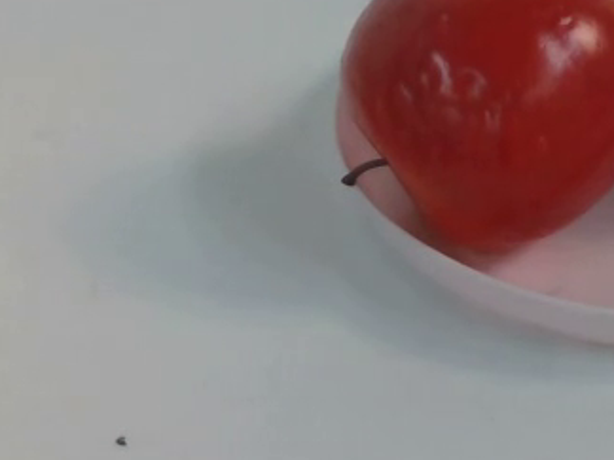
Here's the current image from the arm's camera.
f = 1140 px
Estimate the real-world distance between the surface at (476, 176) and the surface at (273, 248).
~8.5 centimeters

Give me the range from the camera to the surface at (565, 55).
Its depth is about 26.6 centimeters.

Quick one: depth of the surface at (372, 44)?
The depth is 28.2 centimeters.

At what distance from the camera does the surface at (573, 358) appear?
Roughly 29.2 centimeters.

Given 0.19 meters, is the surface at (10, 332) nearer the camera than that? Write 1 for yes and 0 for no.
0

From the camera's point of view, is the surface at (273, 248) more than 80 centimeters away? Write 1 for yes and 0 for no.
0

